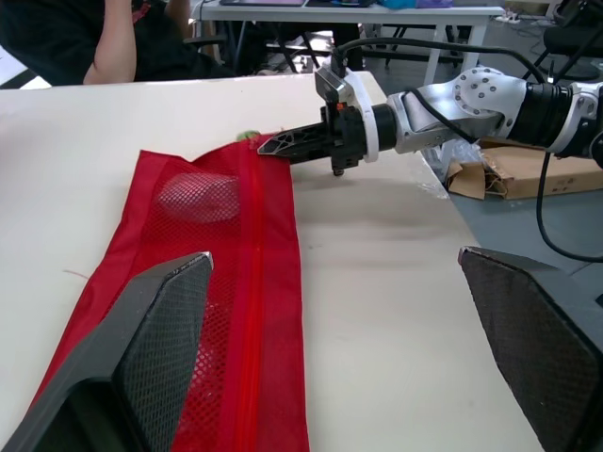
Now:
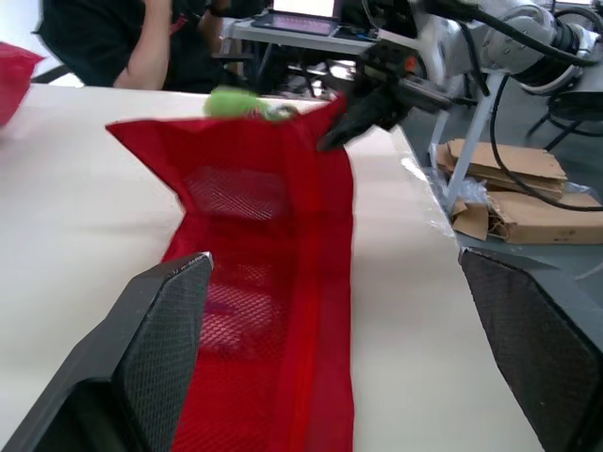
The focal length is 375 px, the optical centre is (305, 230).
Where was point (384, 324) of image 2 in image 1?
[382, 297]
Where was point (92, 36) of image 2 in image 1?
[53, 33]
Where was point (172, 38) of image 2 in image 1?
[137, 26]
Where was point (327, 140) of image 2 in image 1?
moved
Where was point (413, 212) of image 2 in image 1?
[402, 177]
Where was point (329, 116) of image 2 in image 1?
moved
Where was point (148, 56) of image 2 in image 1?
[115, 47]
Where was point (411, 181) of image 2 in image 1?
hidden
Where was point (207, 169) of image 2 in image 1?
moved
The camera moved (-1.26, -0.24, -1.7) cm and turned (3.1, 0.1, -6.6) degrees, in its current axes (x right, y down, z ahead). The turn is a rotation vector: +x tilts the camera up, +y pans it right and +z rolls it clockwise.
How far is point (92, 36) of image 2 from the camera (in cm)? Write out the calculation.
In image 1: (53, 33)
Lens distortion: too large to triangulate
Depth by eye ≈ 84.4 cm
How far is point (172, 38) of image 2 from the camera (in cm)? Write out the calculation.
In image 1: (137, 26)
Lens distortion: small
Without the rotation = (137, 26) rotated by (-3.1, -0.1, 6.6) degrees = (164, 34)
Parallax in x = 164 − 172 = -8 px, too small to triangulate
Depth by eye ≈ 100.4 cm
